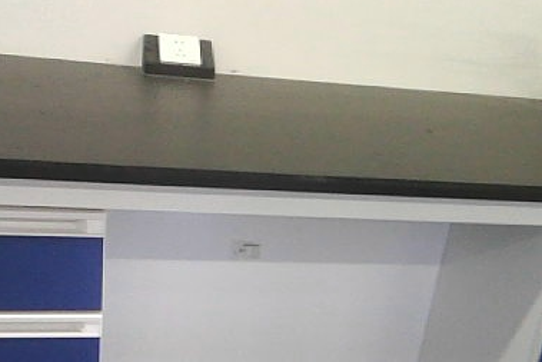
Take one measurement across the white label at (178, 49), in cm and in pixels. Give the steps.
True size: about 8.4 cm
Endpoints: (159, 48), (199, 51)
Size in the image = sqrt((199 - 159)^2 + (51 - 48)^2) = 40 px
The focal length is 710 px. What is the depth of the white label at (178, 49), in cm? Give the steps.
Distance = focal length * true size / size in the image = 710 * 8.4 / 40 = 149.1 cm
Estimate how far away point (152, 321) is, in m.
1.404
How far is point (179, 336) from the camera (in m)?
1.433
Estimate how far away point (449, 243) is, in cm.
143.6
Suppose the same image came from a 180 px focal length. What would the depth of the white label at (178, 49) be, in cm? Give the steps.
Distance = focal length * true size / size in the image = 180 * 8.4 / 40 = 37.8 cm
